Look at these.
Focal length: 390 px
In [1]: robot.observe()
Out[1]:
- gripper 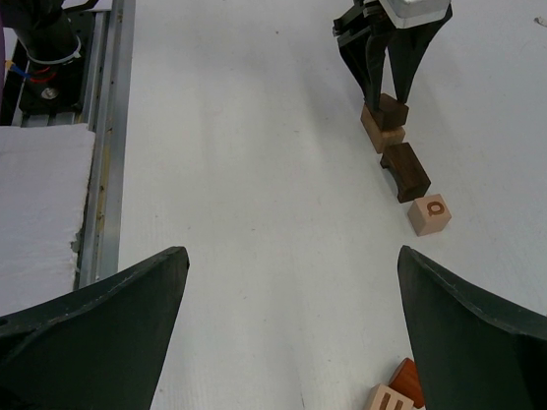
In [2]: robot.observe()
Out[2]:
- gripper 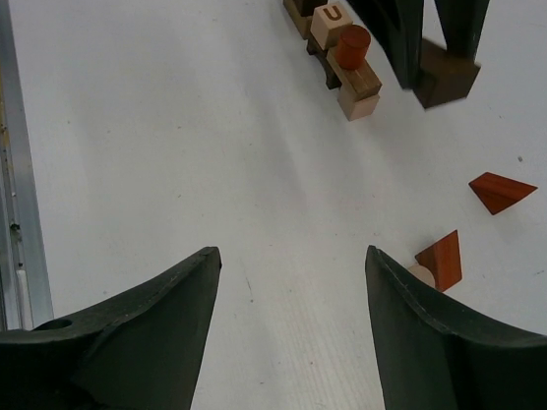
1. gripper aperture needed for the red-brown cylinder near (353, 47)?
About 0.028 m.
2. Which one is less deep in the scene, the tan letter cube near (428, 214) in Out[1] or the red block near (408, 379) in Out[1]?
The red block sits closer.
